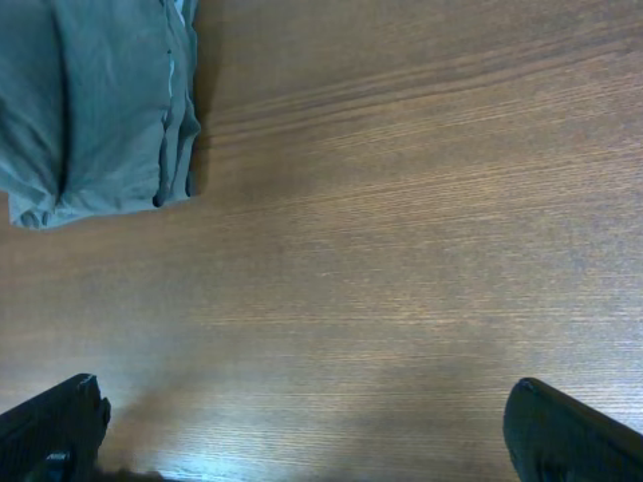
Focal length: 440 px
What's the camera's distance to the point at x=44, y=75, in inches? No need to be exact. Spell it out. Eighteen inches.
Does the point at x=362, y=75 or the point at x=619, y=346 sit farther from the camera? The point at x=362, y=75.
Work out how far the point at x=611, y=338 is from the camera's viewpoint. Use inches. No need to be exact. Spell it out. Twelve inches.
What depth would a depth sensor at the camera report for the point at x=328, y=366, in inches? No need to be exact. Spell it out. Fourteen inches.
